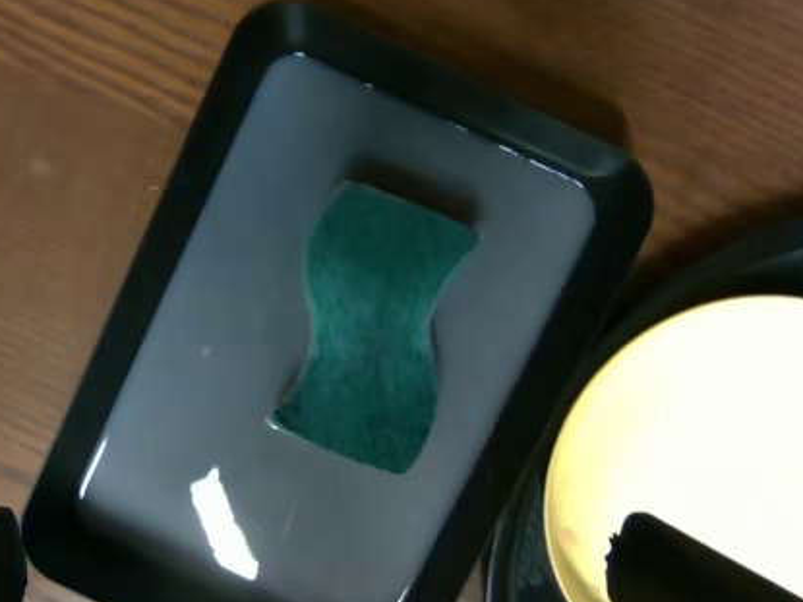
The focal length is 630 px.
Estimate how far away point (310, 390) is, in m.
0.274
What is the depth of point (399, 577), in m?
0.309
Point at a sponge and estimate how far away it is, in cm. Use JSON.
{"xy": [387, 250], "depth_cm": 26.5}
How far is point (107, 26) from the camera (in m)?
0.296
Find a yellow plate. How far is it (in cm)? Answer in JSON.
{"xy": [749, 424], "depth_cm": 29.2}
